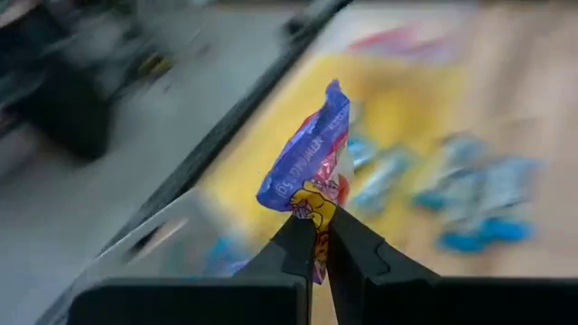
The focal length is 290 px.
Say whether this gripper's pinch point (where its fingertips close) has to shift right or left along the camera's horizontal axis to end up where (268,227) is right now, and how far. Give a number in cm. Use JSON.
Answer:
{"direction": "left", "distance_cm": 3.6}

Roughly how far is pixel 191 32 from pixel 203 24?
0.17 metres

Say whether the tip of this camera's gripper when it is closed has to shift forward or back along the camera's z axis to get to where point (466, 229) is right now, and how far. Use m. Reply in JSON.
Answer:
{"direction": "forward", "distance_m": 0.163}

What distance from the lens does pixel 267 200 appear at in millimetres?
96

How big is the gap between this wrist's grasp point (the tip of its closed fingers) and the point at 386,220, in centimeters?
21.4

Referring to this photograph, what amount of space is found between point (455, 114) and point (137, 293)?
1.336 feet

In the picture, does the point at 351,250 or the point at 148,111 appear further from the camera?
the point at 148,111

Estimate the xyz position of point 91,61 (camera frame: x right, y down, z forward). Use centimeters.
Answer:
(-199.7, -103.5, 289.4)

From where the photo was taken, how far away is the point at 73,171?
2087mm

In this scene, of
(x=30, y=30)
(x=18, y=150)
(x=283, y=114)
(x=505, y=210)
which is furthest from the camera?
(x=18, y=150)

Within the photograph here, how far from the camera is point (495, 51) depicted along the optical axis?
0.42 m

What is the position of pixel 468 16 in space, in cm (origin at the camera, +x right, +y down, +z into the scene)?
(29.7, -25.0, 48.7)

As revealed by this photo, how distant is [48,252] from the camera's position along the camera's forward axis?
5.365ft

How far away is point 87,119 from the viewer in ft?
6.79

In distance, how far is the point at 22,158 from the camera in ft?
7.78

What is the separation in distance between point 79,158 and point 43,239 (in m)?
0.58

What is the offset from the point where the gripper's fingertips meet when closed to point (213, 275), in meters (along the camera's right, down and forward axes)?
(-0.092, 0.097, 0.196)

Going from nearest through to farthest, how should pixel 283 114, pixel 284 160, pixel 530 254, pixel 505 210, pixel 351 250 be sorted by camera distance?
pixel 351 250, pixel 284 160, pixel 530 254, pixel 505 210, pixel 283 114

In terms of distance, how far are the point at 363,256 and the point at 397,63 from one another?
0.34 metres

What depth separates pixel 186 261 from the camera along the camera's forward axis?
0.31 m

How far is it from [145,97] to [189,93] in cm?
47.8

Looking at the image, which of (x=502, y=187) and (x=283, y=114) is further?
(x=283, y=114)

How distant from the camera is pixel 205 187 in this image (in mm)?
395

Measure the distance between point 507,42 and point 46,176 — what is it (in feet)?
9.00

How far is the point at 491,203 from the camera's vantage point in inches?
10.98

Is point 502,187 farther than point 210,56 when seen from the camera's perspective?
No

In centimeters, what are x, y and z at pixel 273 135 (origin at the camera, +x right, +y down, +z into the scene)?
(-2.6, -4.2, 41.3)
